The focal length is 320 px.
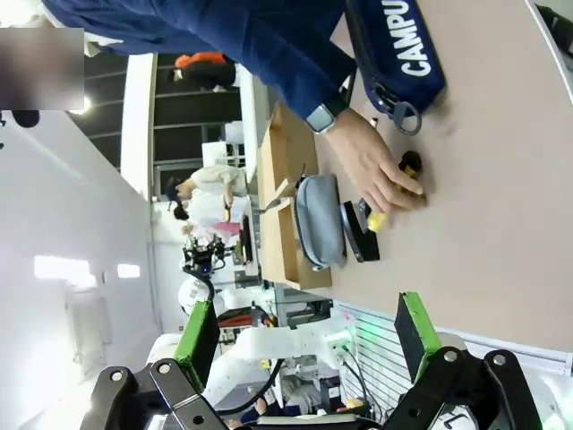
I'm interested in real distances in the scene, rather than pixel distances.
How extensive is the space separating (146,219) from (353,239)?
559.2 centimetres

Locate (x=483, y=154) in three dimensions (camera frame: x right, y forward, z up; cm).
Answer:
(21.2, 30.2, 7.3)

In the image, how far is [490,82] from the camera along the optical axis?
0.271 meters

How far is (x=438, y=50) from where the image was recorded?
340 mm

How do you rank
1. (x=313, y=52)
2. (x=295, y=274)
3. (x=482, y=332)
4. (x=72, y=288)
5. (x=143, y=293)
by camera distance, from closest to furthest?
(x=482, y=332), (x=313, y=52), (x=295, y=274), (x=72, y=288), (x=143, y=293)

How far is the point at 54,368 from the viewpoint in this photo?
6.084 feet

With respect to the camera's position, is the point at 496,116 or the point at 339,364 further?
the point at 339,364

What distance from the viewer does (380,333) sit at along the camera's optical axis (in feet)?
2.826

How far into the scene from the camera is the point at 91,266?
3001 mm

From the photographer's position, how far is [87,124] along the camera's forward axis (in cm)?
458.7

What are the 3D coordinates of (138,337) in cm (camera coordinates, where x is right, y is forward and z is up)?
(-209.7, 410.8, -162.8)

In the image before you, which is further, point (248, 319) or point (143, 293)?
point (143, 293)

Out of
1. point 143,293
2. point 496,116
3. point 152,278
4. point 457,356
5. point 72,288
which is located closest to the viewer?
point 457,356

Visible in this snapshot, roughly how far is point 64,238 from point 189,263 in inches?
83.49

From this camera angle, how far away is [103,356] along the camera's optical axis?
9.267 ft

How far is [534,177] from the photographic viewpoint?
0.237 metres

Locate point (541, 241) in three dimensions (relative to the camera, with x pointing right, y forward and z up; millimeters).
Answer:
(233, 233, -17)

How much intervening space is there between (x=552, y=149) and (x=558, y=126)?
2.1 centimetres

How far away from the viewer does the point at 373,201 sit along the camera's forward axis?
1.529ft

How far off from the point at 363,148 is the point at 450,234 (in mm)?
163

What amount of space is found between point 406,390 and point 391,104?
2.307ft

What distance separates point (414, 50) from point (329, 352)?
94.9 cm

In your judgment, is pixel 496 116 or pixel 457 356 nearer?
pixel 457 356
